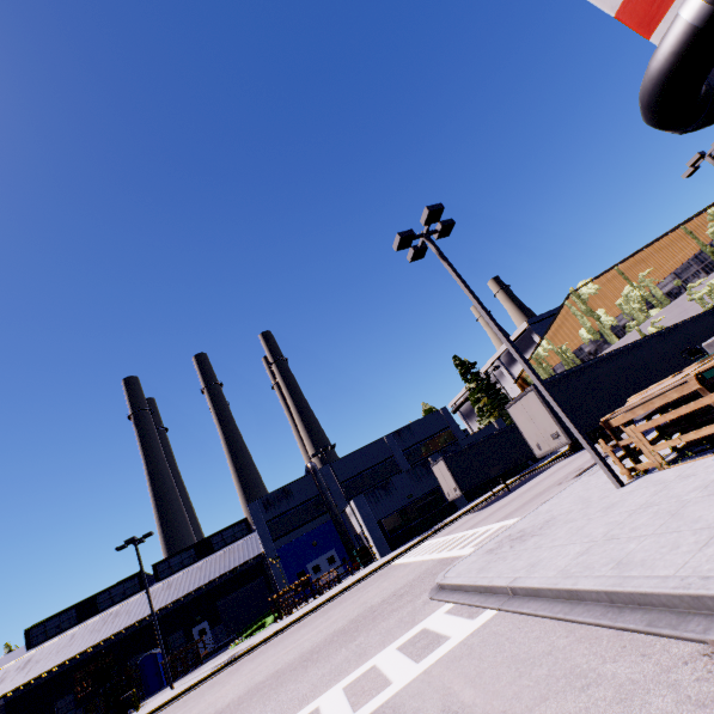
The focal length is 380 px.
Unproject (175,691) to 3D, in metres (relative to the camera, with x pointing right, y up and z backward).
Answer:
(-10.81, -19.96, -23.20)

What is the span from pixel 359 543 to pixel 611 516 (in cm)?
3320

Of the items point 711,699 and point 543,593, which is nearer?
point 711,699

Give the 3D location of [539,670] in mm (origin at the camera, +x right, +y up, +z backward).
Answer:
(2381, -4066, -4960)

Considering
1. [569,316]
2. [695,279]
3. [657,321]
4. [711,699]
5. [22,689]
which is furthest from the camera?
[22,689]

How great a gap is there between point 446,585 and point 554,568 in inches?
181

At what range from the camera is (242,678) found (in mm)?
16534

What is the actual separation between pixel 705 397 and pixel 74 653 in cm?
4590

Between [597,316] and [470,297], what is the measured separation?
22438mm

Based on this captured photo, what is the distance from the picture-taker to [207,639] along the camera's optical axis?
3636 centimetres

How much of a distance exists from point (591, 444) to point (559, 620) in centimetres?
586

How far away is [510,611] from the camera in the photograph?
23.6 ft

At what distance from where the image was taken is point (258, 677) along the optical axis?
14.8 metres

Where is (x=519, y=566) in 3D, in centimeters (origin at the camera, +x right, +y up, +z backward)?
(365, -468, -854)

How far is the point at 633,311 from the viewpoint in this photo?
26791mm

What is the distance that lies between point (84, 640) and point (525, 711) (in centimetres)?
4454

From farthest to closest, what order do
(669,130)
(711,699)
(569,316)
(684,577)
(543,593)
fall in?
(569,316) → (669,130) → (543,593) → (684,577) → (711,699)

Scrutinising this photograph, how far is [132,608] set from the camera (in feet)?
121

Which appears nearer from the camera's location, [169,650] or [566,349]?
[566,349]

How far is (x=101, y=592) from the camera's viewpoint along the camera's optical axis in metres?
41.6

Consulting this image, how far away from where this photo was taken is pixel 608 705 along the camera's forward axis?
3.77 meters

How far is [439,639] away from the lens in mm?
7976

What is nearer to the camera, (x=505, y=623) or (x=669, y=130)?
(x=505, y=623)
